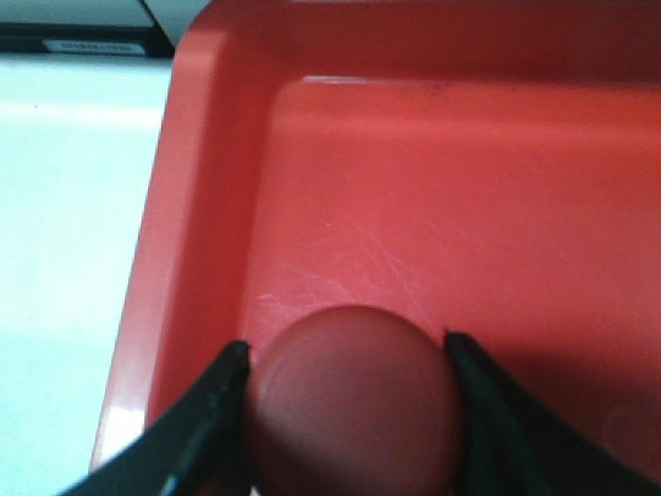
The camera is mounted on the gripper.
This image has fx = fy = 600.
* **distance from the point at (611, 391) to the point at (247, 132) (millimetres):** 132
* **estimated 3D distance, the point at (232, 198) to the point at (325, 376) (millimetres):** 100
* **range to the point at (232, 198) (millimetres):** 187
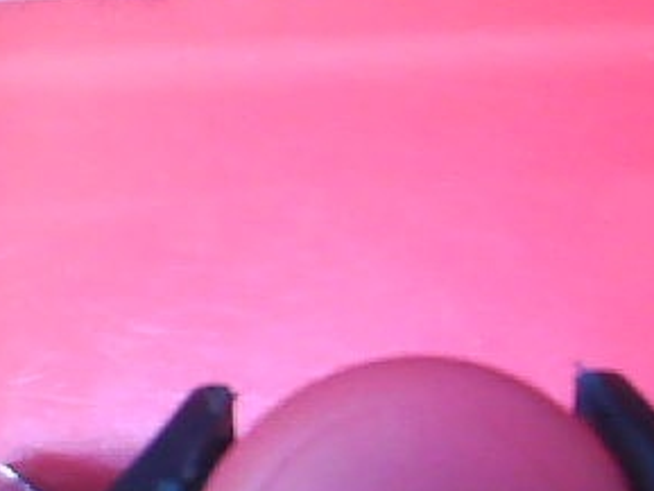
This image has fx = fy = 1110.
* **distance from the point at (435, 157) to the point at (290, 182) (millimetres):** 27
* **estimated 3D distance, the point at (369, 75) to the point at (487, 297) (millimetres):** 48
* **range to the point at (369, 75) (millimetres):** 206
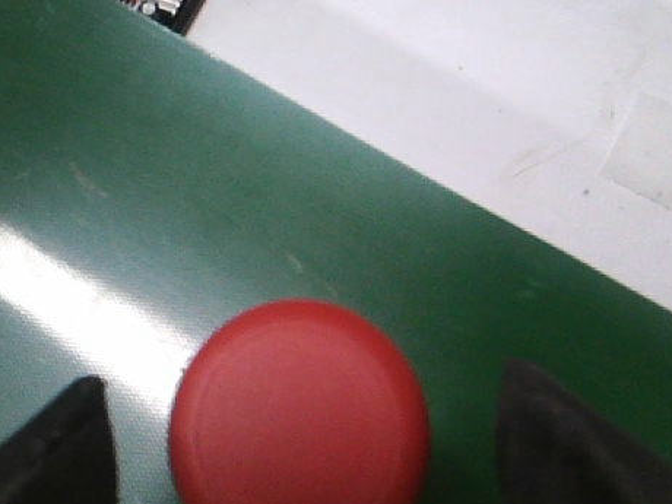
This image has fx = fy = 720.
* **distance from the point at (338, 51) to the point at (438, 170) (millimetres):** 64
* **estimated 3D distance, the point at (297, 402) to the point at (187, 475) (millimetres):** 20
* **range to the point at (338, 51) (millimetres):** 286
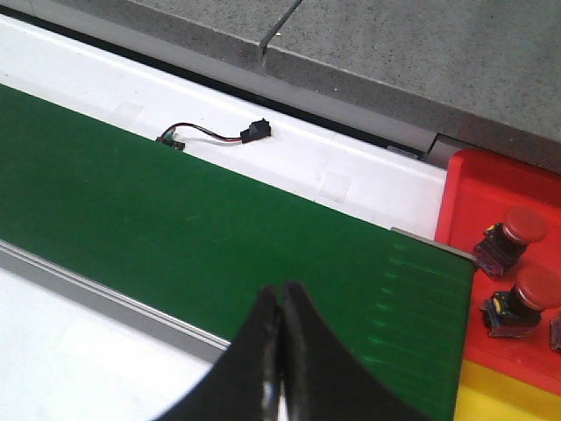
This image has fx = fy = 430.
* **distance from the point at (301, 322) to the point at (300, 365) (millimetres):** 14
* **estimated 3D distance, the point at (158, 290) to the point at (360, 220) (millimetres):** 184
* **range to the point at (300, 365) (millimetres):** 76
